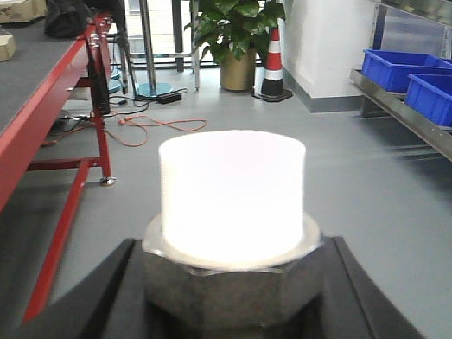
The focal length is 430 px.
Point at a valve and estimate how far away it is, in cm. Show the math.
Location: (232, 214)
Edges: (161, 201), (303, 201)
Apparent span = 303 - 161 = 142 px
True span ≈ 3.3 cm
Distance from the camera = focal length × true span / apparent span = 430 × 3.3 / 142 = 10.0 cm
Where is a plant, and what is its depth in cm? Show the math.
Location: (236, 6)
Edges: (200, 8), (283, 8)
Apparent span = 283 - 200 = 83 px
True span ≈ 56.9 cm
Distance from the camera = focal length × true span / apparent span = 430 × 56.9 / 83 = 294.8 cm
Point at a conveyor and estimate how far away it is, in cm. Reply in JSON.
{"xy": [3, 101], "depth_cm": 107.8}
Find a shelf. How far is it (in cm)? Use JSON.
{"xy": [426, 133], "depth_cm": 201.6}
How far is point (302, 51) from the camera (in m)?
2.935
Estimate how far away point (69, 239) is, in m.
1.745
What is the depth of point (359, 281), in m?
0.096
